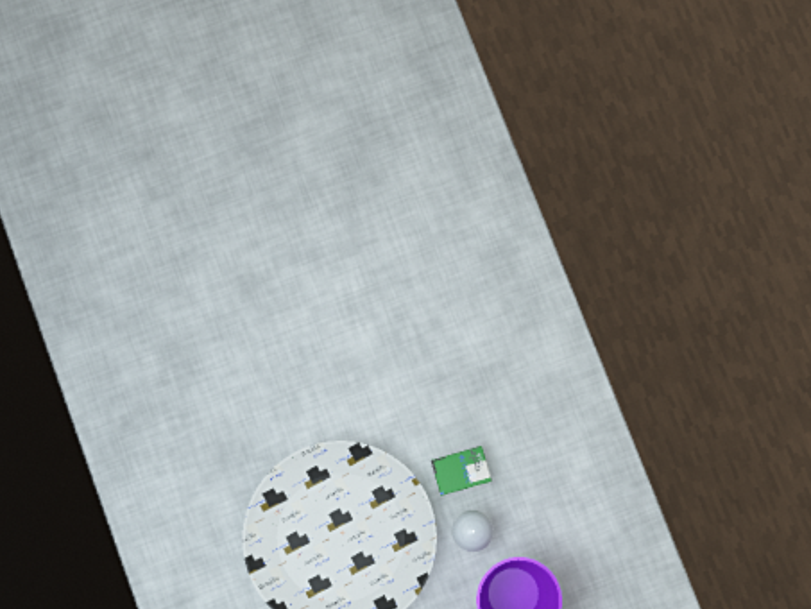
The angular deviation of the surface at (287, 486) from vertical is 69 degrees.
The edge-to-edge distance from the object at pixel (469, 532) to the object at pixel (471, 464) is 2.3 centimeters.
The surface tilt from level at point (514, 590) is 0 degrees.
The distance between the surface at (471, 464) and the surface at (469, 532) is 7.4 centimeters.
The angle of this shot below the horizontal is 79 degrees.
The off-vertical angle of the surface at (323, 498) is 90 degrees.
